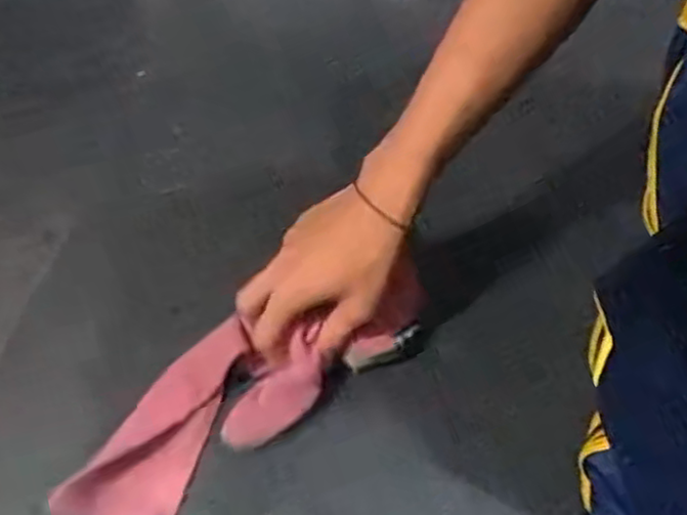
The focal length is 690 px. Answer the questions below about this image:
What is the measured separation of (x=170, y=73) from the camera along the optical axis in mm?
786

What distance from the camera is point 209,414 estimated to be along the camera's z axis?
490 mm

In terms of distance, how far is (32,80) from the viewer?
740 millimetres

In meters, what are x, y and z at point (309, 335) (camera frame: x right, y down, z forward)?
(-0.024, 0.055, 0.498)

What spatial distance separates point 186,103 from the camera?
2.653 feet

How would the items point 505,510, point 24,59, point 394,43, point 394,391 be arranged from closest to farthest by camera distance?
point 505,510
point 394,391
point 24,59
point 394,43

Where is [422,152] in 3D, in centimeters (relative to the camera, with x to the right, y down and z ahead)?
(5.0, -6.7, 43.2)

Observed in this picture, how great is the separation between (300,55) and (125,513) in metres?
0.570

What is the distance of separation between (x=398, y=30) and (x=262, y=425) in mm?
572

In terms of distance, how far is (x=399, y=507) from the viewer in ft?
1.513

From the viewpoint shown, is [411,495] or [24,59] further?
[24,59]

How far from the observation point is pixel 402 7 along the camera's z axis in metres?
0.852

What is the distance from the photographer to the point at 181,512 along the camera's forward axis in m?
0.461

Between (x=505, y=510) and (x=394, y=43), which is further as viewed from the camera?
(x=394, y=43)

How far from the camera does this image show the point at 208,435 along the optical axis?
48.5cm

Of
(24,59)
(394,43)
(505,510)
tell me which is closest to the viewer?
(505,510)

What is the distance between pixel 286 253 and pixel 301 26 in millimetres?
442

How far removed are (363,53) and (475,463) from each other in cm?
56.3

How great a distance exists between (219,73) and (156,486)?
19.89 inches

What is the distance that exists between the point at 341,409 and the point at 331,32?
0.518 meters

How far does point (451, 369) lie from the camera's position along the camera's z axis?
0.507 m

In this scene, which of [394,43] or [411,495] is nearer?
[411,495]

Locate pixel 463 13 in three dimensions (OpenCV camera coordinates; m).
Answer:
(0.076, -0.154, 0.427)
